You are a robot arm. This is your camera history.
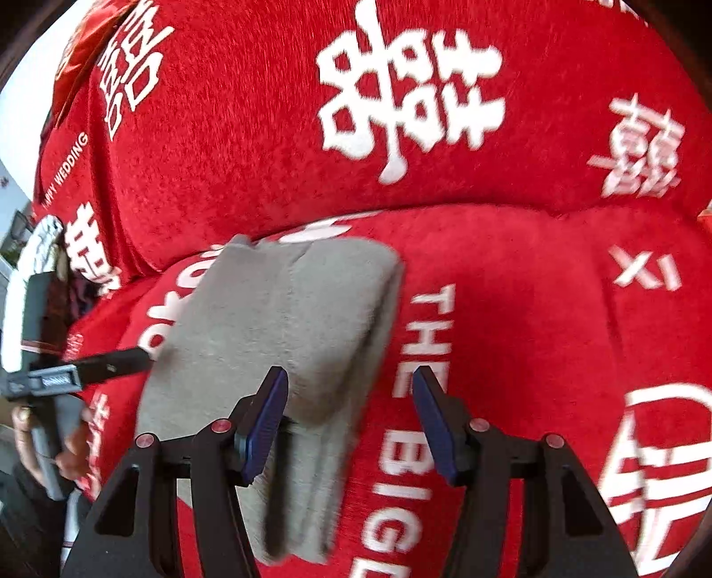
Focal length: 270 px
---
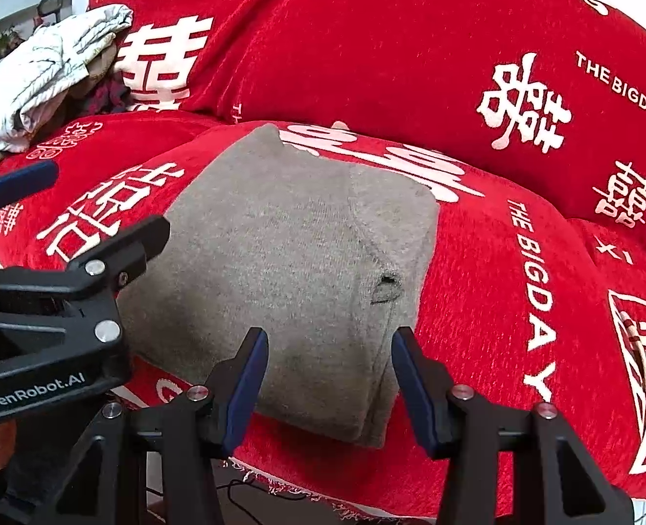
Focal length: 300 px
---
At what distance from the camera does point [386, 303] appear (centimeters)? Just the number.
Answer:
17.9
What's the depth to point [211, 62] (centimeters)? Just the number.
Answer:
54.2
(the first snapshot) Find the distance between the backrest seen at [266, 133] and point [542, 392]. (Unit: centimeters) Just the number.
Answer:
34.4
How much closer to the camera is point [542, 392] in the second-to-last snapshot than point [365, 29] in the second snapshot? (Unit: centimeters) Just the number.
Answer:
27.7
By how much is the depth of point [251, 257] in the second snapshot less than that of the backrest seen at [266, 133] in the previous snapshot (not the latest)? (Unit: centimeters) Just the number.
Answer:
5.1
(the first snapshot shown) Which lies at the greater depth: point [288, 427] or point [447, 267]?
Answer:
point [447, 267]
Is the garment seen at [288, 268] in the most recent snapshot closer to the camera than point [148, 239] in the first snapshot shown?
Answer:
Yes.
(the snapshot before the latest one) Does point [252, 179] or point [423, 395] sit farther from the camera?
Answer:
point [252, 179]
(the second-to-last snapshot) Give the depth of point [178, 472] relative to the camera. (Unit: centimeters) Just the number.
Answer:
6.1
